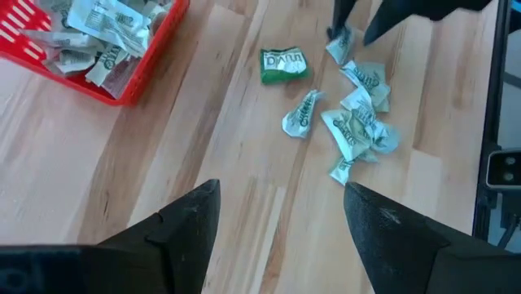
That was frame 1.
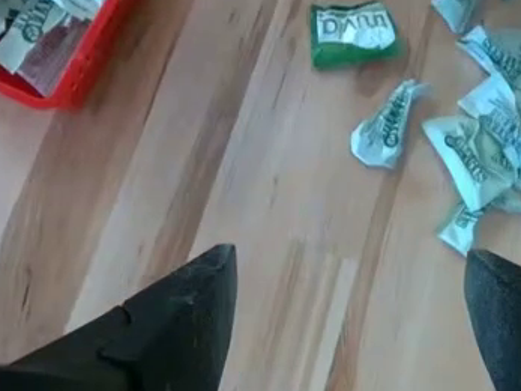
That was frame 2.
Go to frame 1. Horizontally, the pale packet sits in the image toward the left.
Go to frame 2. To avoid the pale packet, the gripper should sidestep right.
